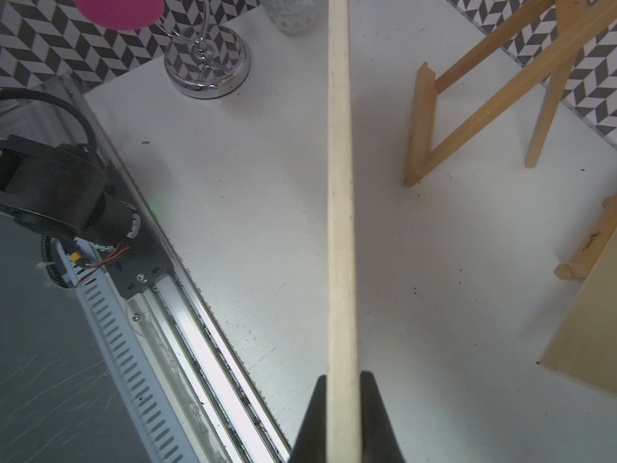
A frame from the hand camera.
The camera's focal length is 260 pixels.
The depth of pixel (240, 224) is 0.41 metres.
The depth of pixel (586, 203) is 0.41 metres.
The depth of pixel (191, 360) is 0.35 metres.
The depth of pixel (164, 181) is 0.43 metres.
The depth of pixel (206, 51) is 0.48 metres.
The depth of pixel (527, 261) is 0.38 metres.
